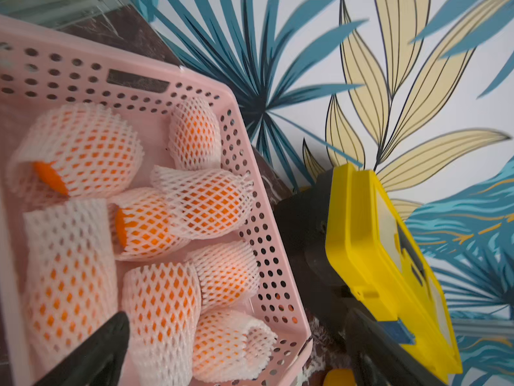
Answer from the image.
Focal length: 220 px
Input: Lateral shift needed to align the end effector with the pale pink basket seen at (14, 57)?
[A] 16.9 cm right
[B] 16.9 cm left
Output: B
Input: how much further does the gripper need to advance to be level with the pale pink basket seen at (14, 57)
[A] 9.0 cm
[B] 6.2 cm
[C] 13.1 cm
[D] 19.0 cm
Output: C
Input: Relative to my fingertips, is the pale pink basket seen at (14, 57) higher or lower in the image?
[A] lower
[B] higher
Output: B
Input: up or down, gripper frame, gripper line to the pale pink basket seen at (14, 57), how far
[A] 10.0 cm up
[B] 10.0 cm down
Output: A
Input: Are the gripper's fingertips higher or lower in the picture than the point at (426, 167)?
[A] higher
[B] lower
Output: B
